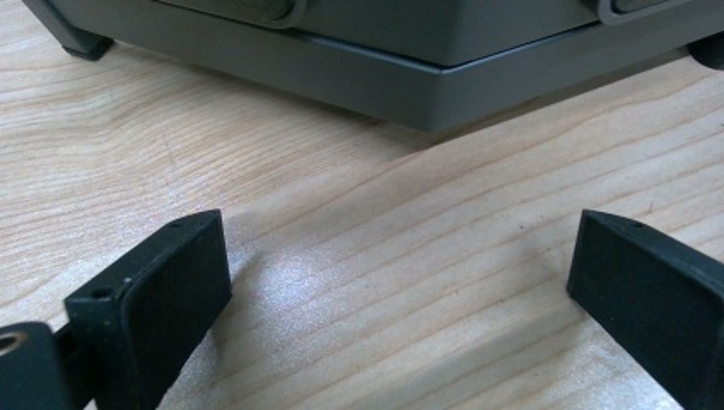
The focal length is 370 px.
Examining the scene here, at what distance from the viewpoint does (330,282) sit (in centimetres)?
13.0

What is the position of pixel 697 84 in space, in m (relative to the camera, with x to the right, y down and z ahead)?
(0.157, -0.056, 0.171)

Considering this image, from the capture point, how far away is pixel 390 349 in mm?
120

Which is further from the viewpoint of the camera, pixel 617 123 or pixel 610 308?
pixel 617 123

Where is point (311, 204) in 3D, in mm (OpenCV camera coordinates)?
(-19, 0, 145)

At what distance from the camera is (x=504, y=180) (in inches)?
5.96

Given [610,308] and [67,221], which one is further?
[67,221]

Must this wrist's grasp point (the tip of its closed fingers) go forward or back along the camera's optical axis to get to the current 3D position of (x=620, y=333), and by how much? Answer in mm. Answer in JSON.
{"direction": "back", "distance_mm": 29}

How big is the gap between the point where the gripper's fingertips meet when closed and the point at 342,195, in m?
0.04

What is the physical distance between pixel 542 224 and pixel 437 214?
40 mm

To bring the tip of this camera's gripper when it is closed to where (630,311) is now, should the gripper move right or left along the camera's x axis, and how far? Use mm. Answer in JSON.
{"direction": "right", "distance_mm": 48}

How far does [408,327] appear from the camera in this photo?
0.12 metres

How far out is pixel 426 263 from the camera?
0.13 m

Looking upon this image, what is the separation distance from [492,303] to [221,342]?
0.09 m

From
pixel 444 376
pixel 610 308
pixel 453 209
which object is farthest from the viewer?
pixel 453 209

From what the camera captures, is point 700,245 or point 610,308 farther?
point 700,245

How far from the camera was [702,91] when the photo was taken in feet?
0.56

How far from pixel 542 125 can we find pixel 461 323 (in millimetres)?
97

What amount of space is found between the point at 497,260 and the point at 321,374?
0.07 meters

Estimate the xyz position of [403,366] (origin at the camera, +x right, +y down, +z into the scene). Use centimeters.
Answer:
(1.4, 5.2, 11.8)

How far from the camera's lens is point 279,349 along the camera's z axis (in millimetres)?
120

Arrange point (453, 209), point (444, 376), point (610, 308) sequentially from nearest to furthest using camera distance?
point (610, 308)
point (444, 376)
point (453, 209)

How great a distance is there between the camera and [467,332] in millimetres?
122

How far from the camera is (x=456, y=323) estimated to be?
0.12m

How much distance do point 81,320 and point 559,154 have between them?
0.17 m

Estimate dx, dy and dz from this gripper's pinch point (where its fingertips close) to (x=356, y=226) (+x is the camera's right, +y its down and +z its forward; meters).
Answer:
(-0.012, 0.002, 0.028)

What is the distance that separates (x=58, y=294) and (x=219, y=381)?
2.65 inches
